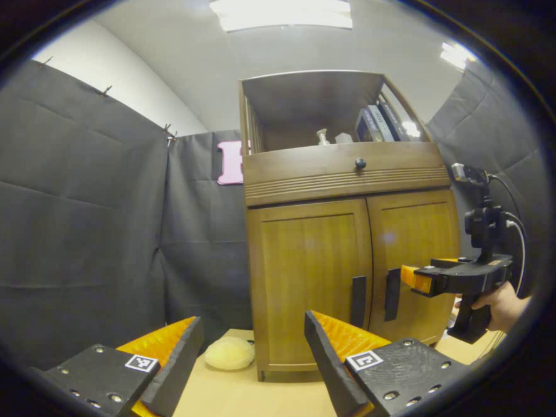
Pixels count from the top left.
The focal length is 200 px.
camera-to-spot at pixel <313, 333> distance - 11.3 centimetres.
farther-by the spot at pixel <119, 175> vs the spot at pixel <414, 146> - 48.2 centimetres.
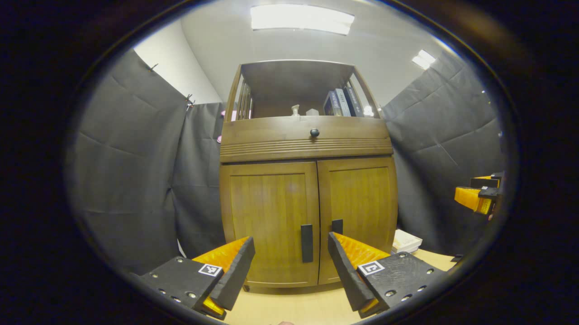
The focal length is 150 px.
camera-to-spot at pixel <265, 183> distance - 34.8 centimetres.
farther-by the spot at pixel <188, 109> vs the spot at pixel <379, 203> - 69.0 centimetres.
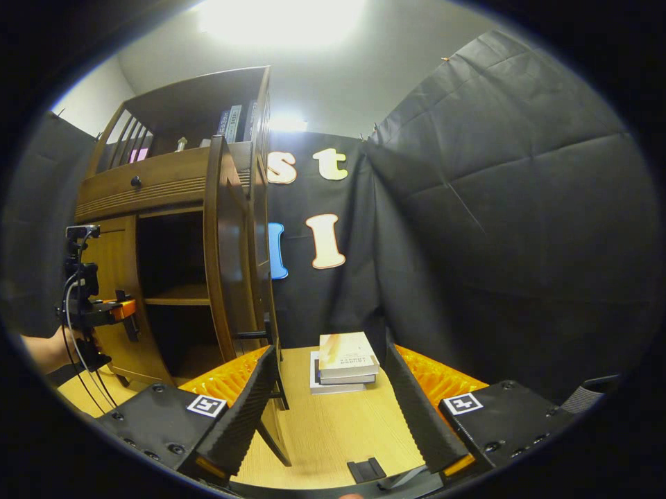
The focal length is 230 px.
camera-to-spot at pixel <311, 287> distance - 106.1 centimetres.
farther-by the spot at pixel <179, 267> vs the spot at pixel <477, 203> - 14.6 centimetres.
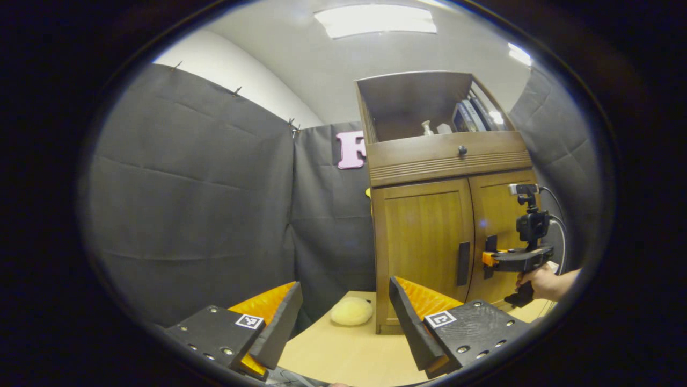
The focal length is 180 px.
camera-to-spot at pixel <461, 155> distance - 34.1 centimetres.
